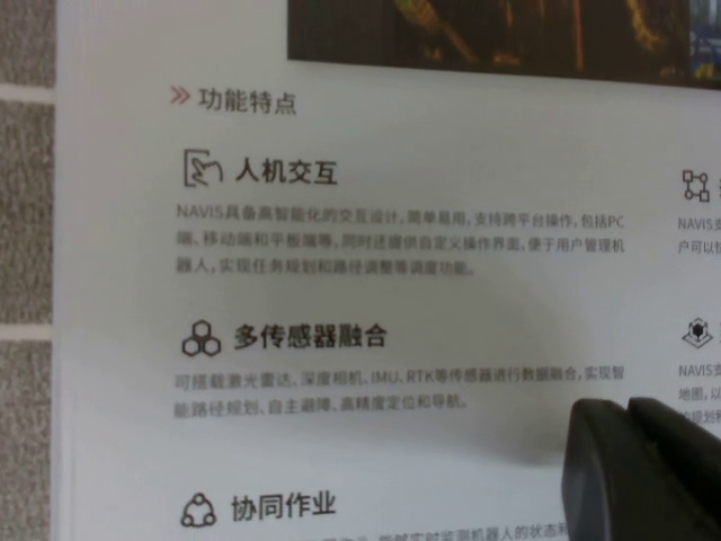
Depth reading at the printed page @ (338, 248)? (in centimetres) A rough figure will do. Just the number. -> 13
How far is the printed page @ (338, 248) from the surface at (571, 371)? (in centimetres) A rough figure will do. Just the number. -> 5
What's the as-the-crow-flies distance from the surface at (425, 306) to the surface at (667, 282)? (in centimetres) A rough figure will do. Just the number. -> 5
